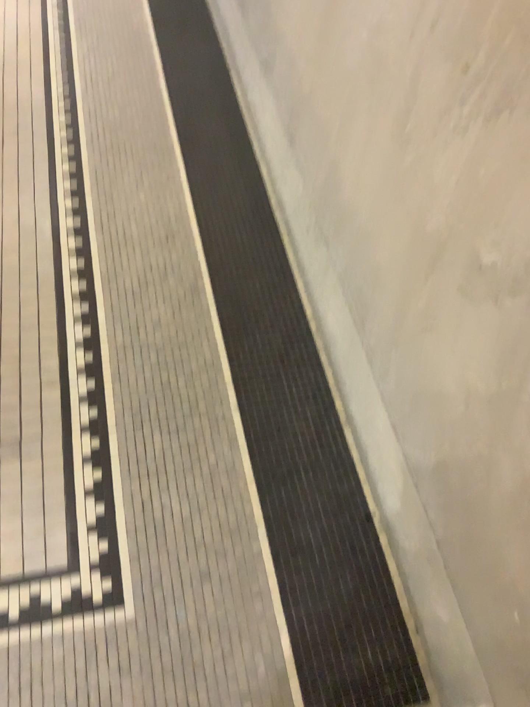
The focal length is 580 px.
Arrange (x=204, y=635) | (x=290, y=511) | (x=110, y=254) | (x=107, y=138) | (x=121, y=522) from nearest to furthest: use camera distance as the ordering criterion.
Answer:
1. (x=204, y=635)
2. (x=121, y=522)
3. (x=290, y=511)
4. (x=110, y=254)
5. (x=107, y=138)

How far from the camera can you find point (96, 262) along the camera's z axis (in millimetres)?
1685

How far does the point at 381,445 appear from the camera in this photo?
4.37 feet

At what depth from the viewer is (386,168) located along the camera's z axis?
46.6 inches

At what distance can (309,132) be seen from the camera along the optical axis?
1.56 metres

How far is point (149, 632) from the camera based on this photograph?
3.88 ft

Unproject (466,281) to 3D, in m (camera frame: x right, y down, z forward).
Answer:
(0.33, -0.12, 0.96)

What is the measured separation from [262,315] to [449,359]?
0.75m

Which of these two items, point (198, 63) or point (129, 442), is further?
point (198, 63)

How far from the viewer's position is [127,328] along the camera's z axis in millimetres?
1580

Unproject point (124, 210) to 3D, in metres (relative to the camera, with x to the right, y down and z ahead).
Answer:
(-0.44, -0.44, 1.82)

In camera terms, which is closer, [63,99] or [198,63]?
[63,99]

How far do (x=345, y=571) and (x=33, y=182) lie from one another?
1.46 metres

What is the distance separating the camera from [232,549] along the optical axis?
1306mm

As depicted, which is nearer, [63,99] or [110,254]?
[110,254]

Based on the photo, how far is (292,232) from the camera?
1.80 metres

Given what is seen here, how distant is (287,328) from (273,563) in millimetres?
657

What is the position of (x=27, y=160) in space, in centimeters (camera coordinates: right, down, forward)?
(-76, -61, 187)

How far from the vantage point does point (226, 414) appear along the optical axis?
1.49 metres

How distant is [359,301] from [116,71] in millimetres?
1472

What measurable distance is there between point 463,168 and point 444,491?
0.57m

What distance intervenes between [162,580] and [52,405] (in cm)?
49

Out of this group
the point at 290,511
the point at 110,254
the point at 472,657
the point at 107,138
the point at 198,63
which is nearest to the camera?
the point at 472,657
